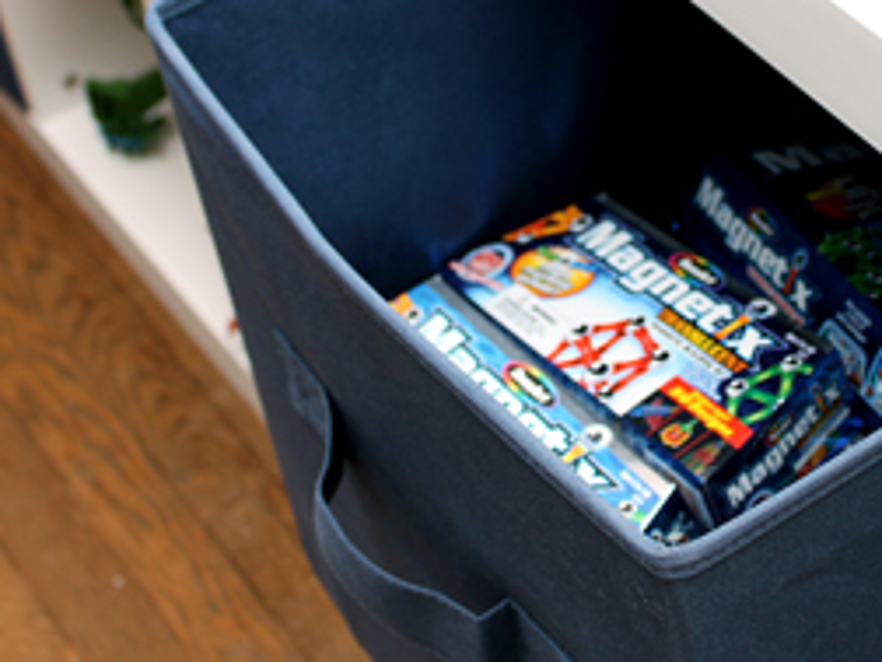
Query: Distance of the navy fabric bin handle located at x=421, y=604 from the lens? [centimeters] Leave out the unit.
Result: 96.2
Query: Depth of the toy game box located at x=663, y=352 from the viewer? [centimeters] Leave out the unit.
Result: 107.5
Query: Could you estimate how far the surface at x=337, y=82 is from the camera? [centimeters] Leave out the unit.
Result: 109.7
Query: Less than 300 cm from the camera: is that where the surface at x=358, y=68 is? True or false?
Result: True
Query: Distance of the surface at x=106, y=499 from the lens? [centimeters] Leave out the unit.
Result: 154.1
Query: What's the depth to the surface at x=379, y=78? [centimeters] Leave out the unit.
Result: 111.3
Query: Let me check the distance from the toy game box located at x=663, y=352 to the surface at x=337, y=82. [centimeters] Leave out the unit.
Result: 14.6
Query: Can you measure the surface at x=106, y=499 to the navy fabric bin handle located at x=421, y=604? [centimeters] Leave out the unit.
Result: 61.8
